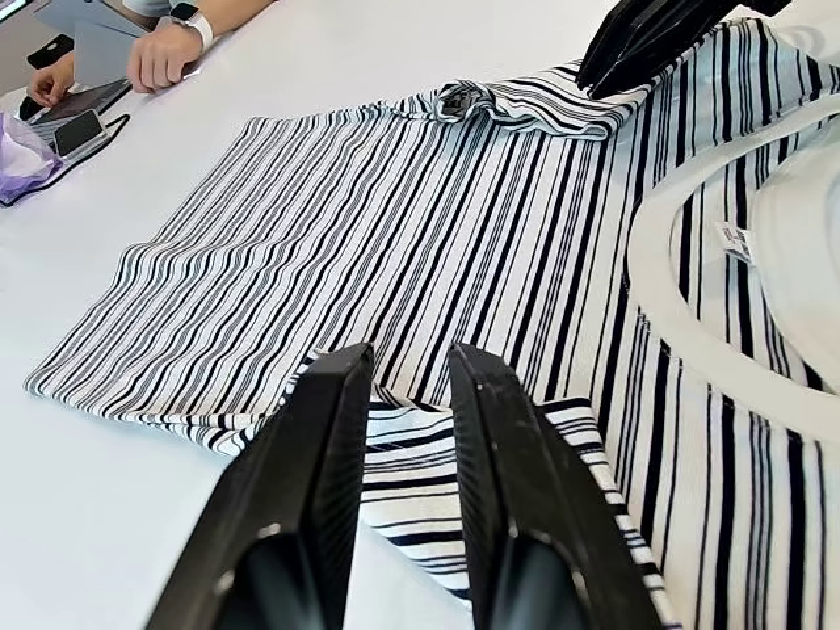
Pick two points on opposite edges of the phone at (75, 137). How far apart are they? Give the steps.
Real size ≈ 7.5 cm
Edge pixels: (56, 149), (100, 122)
Size in the image = √((100 − 56)² + (149 − 122)²) = 52 px
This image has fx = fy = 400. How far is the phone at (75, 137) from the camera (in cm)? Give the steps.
Distance = focal length × real size ÷ size in the image = 400 × 7.5 ÷ 52 = 57.7 cm
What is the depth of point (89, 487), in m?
0.21
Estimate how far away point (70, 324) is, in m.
0.31
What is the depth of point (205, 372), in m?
0.23
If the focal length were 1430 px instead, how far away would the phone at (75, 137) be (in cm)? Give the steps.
Distance = focal length × real size ÷ size in the image = 1430 × 7.5 ÷ 52 = 206.2 cm
